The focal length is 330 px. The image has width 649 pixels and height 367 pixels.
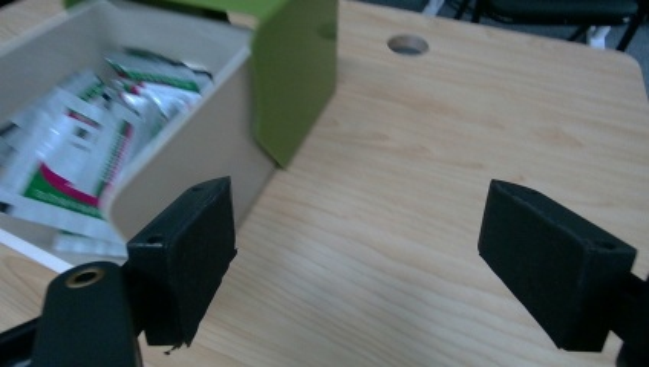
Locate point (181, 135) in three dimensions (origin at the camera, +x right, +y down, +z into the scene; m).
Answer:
(-0.067, -0.022, 0.155)

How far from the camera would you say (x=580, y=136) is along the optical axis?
0.996 feet

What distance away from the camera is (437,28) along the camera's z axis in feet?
1.40

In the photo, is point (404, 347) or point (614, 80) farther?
point (614, 80)

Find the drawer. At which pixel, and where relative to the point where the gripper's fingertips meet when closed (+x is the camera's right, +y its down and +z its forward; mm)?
(175,164), offset (-80, -16, 46)

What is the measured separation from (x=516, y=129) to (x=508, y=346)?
0.20m

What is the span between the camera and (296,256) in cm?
23.3

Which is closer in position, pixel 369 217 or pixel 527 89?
pixel 369 217

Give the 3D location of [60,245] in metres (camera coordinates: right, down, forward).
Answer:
(-0.143, 0.034, 0.180)

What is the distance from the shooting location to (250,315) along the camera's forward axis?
20.8 cm

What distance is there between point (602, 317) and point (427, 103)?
0.962ft

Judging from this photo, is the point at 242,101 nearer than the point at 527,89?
Yes

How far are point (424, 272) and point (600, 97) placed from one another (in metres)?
0.28

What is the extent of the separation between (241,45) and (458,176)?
19.5 centimetres

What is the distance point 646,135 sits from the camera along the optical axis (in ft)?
0.99

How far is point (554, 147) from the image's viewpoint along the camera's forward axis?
11.61 inches

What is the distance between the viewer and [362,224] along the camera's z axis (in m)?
0.25

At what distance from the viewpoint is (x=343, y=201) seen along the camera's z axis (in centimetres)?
26.2
